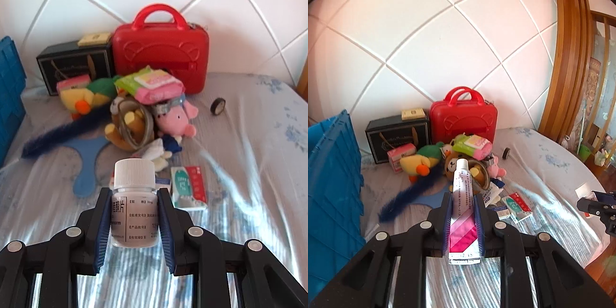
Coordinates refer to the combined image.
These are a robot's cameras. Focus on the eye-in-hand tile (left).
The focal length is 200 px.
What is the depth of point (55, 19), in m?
0.61
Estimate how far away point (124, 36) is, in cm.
52.2
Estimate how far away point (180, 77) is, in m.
0.59
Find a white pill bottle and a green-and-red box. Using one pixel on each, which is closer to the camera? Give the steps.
White pill bottle: pixel (134, 205), depth: about 10.5 cm
Green-and-red box: pixel (188, 186), depth: about 41.7 cm
Depths: 10.5 < 41.7
Closer to the camera: white pill bottle
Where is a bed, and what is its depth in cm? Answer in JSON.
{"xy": [283, 180], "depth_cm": 40.9}
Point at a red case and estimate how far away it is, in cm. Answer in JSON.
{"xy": [161, 57], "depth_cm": 54.9}
